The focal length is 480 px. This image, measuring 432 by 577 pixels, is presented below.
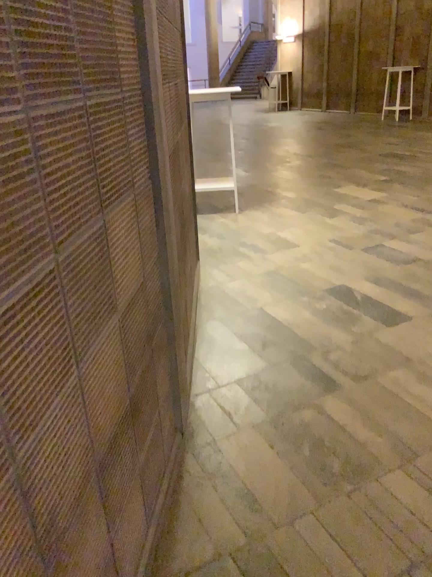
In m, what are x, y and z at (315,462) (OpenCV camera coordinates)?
(0.38, 0.67, 1.79)

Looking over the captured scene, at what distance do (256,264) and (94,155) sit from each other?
104 inches

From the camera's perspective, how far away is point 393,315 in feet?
9.11

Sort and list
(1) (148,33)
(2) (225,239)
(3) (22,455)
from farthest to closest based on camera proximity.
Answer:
(2) (225,239), (1) (148,33), (3) (22,455)

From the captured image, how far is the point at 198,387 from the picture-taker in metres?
2.24

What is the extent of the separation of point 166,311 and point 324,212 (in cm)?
331

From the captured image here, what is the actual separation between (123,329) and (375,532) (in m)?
1.04

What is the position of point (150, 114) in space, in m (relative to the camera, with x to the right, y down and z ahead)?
(-0.19, -0.50, 1.44)

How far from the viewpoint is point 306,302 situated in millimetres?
3000

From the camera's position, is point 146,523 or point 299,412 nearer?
point 146,523

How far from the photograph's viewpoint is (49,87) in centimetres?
85

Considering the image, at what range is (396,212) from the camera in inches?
180

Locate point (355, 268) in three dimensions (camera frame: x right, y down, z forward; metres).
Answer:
(1.01, -0.10, 3.44)

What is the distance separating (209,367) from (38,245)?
1686mm

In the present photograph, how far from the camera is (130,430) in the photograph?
133 centimetres

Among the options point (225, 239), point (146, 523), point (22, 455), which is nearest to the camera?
point (22, 455)

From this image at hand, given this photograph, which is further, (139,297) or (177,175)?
(177,175)

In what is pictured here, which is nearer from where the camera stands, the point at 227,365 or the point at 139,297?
the point at 139,297

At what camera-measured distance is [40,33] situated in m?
0.82

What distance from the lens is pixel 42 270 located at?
818 millimetres

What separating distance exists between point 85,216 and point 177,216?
5.82ft

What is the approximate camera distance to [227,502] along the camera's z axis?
1646 mm

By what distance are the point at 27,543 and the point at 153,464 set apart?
0.82 metres
